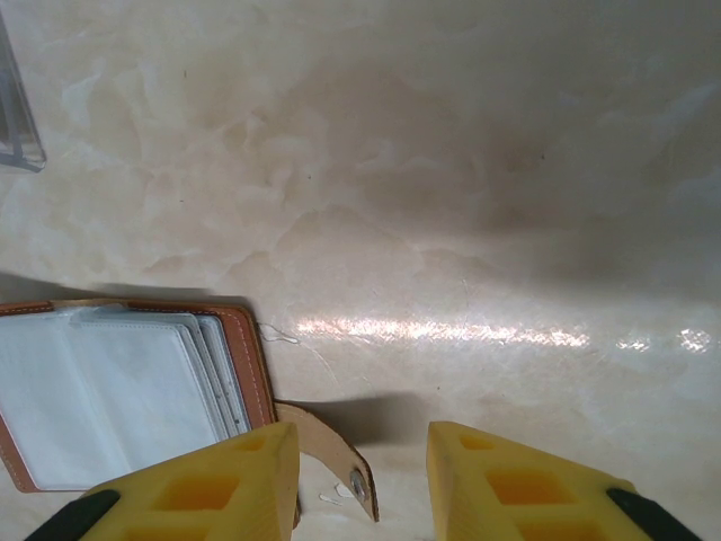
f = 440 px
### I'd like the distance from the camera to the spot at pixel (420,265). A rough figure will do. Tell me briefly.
Somewhere near 127 mm.

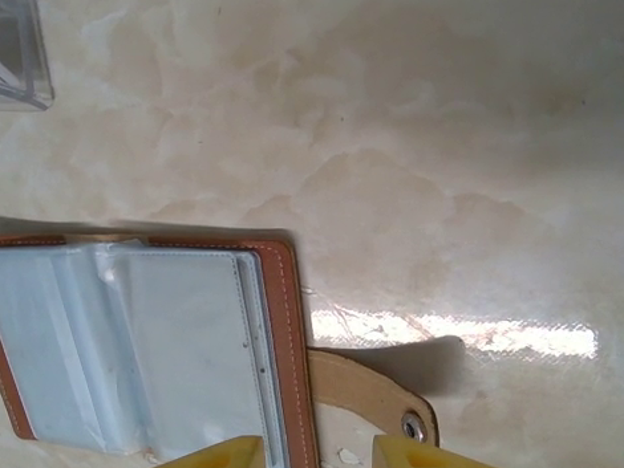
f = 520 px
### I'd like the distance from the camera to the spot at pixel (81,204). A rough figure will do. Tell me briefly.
Somewhere near 205 mm.

